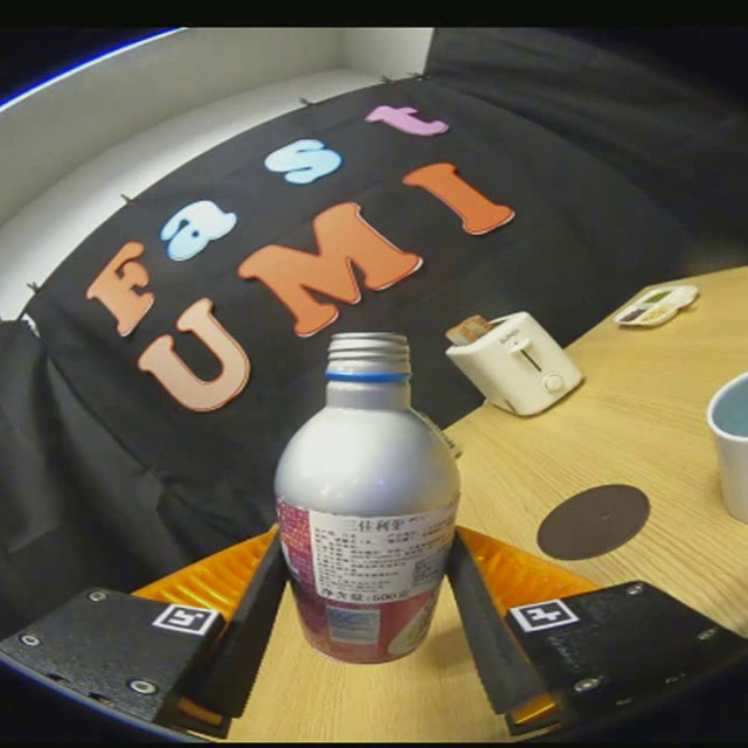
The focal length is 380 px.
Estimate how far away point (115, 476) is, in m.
0.97
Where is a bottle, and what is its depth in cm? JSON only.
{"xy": [367, 503], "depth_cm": 10.3}
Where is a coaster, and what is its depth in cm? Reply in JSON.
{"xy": [593, 521], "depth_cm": 23.7}
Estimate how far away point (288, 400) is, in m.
0.95
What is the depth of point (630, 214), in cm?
64.3
